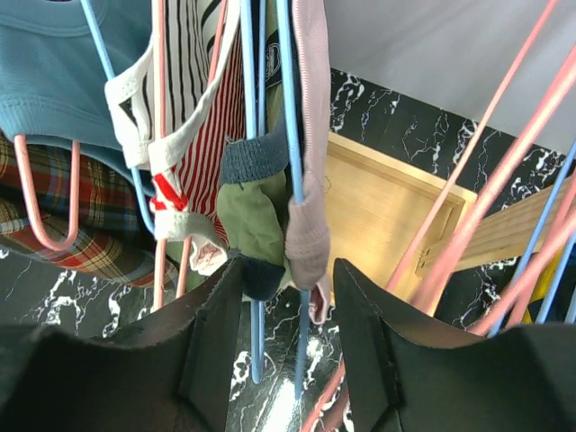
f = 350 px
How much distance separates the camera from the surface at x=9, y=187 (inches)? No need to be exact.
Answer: I'd estimate 11 inches.
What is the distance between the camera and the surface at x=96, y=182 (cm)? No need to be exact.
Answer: Close to 39 centimetres.
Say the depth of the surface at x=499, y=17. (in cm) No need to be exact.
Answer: Estimated at 42 centimetres.
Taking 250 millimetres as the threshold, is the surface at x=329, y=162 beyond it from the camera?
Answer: Yes.
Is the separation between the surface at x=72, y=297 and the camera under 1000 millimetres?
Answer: Yes.
